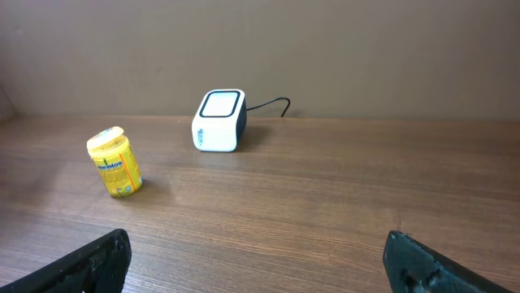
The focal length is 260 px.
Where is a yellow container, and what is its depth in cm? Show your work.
Location: (109, 147)
Opposite edges: (101, 132), (131, 192)
Apparent size = √((131 - 101)² + (192 - 132)²) = 67 px
Actual size ≈ 10.2 cm
Distance from the camera = focal length · actual size / apparent size = 260 · 10.2 / 67 = 39.6 cm
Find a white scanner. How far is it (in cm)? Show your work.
Location: (221, 116)
Opposite edges: (192, 120), (246, 120)
Apparent size = 246 - 192 = 54 px
Actual size ≈ 10.6 cm
Distance from the camera = focal length · actual size / apparent size = 260 · 10.6 / 54 = 51.0 cm
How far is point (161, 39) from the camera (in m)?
0.635
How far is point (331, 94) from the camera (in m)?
0.593
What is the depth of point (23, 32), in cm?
72.8
